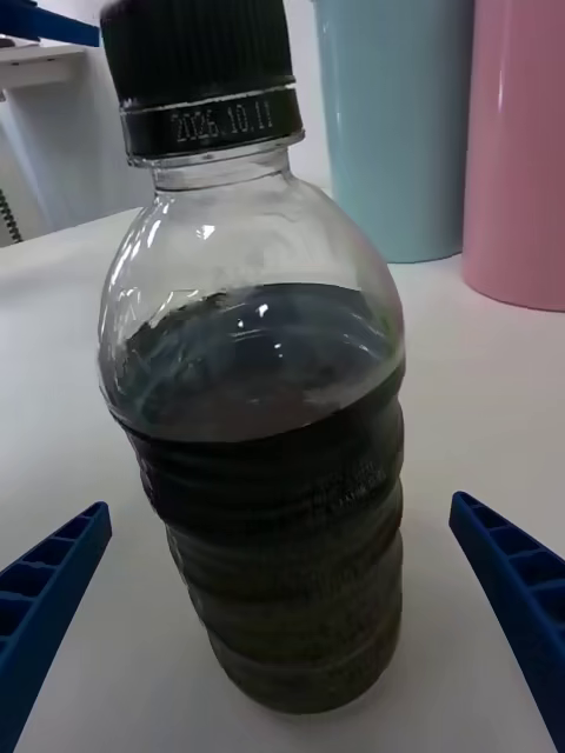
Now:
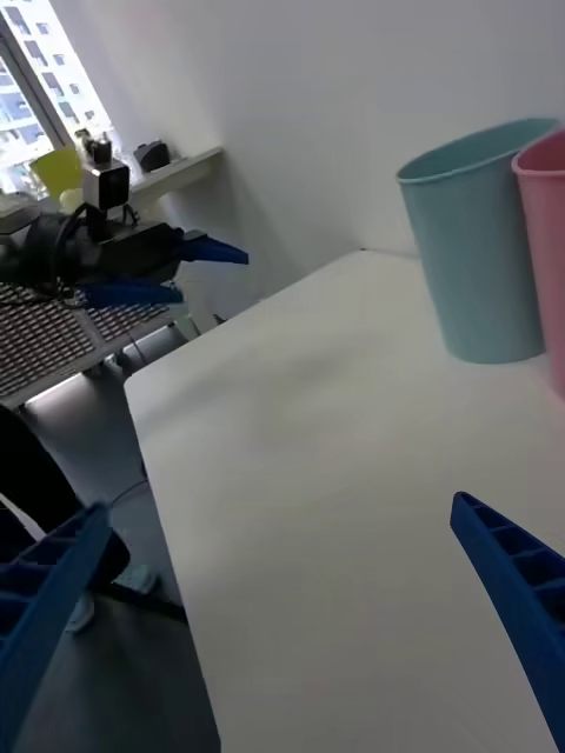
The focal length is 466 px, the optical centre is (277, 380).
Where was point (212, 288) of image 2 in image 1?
hidden
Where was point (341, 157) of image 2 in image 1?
hidden
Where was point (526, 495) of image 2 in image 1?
[454, 383]
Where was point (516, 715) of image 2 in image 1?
[490, 658]
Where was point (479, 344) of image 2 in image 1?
[383, 240]
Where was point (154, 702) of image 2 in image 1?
out of view
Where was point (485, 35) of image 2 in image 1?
out of view
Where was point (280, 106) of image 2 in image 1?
out of view
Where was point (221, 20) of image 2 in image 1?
out of view
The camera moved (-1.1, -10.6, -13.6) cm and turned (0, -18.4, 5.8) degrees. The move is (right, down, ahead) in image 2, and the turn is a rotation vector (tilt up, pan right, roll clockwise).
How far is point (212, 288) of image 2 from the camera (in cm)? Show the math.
Match in image 1: hidden, so can't triangulate
Estimated depth ~ 233.6 cm
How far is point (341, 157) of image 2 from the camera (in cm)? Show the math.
Match in image 1: hidden, so can't triangulate
Estimated depth ~ 92.7 cm
